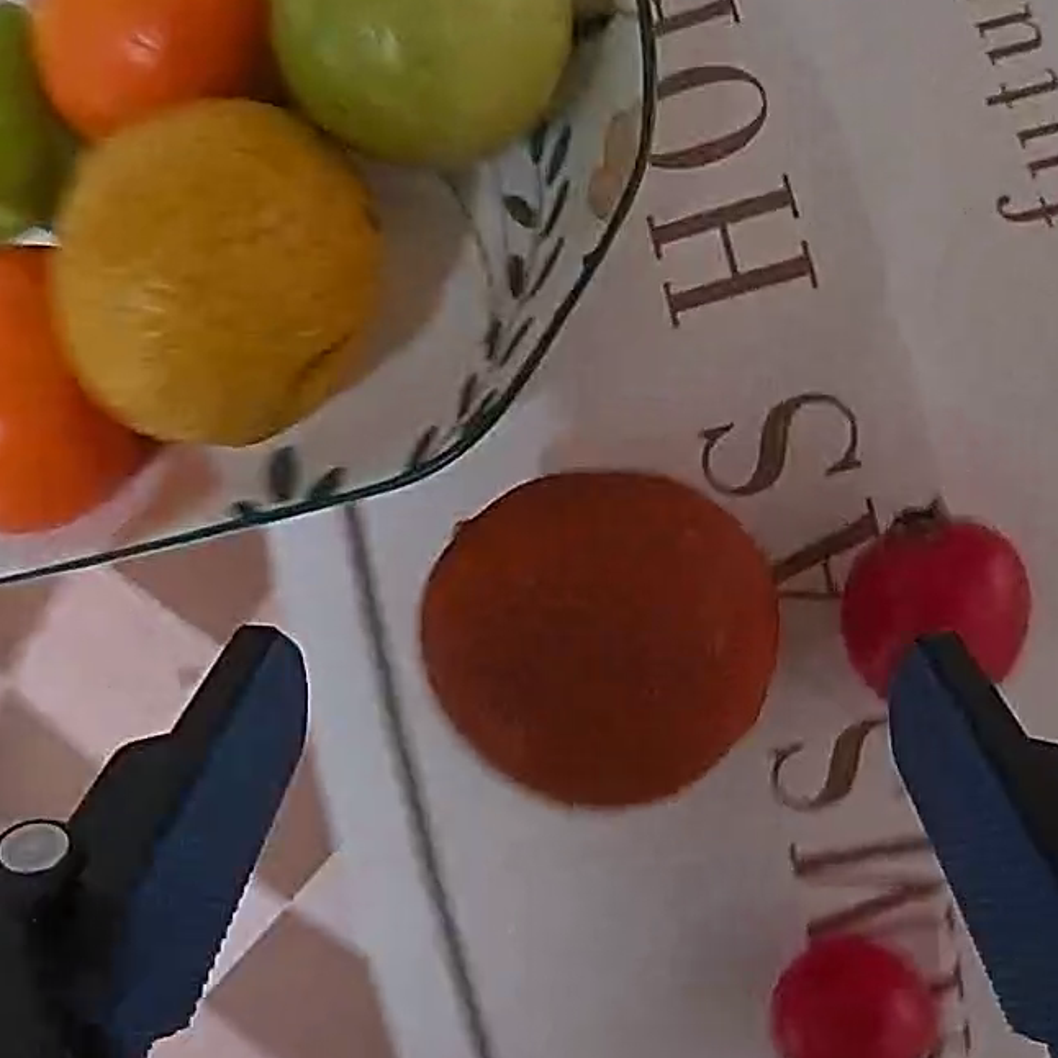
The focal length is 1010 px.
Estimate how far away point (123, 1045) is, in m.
0.056
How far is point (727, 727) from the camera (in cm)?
14.0
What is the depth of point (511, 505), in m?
0.149
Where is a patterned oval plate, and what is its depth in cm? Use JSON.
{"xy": [495, 248], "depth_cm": 18.7}
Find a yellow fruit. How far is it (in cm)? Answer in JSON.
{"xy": [221, 248], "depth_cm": 14.7}
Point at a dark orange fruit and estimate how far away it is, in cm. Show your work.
Location: (603, 616)
Opposite edges: (420, 639), (778, 639)
Size in pixels = 778 - 420 = 358 px
Real size ≈ 5.3 cm
Depth = focal length · real size / size in pixels = 1010 · 5.3 / 358 = 15.0 cm
